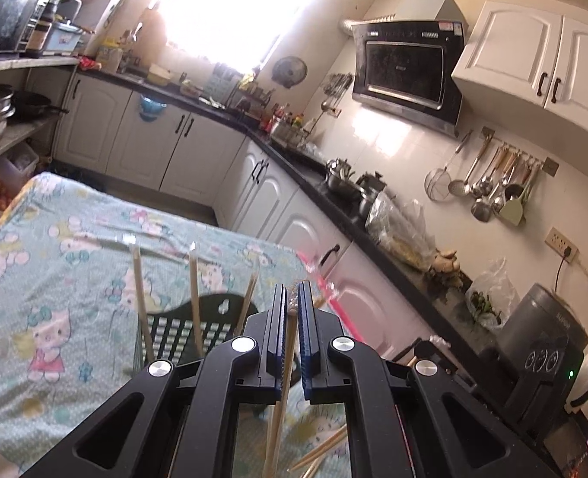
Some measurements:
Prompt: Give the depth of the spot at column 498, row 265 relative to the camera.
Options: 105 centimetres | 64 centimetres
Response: 64 centimetres

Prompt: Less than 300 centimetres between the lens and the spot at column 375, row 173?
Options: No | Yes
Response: Yes

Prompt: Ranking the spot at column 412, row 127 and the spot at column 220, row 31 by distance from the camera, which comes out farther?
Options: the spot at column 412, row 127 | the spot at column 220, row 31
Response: the spot at column 220, row 31

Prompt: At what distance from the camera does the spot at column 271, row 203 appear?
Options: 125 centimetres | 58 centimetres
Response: 125 centimetres

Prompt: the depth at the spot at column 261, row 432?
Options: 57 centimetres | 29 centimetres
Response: 29 centimetres

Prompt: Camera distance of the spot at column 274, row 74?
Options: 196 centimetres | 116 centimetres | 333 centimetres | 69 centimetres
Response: 196 centimetres

